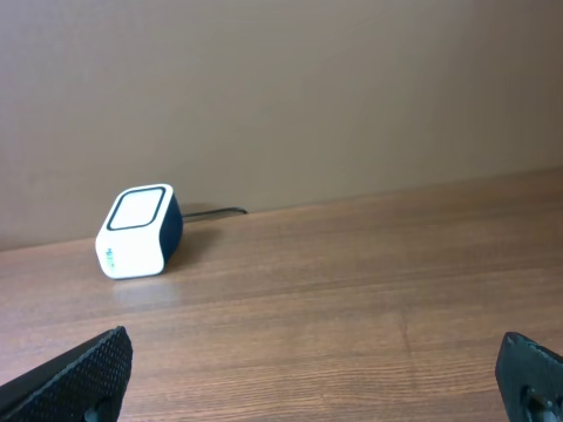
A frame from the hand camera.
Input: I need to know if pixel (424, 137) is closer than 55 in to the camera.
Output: yep
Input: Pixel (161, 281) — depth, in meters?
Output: about 0.505 m
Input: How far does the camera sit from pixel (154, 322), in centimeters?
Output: about 43.1 cm
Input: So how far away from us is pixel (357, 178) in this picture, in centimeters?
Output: about 61.5 cm
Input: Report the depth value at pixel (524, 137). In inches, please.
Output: about 22.3 in
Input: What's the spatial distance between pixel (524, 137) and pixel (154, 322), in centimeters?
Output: about 59.0 cm
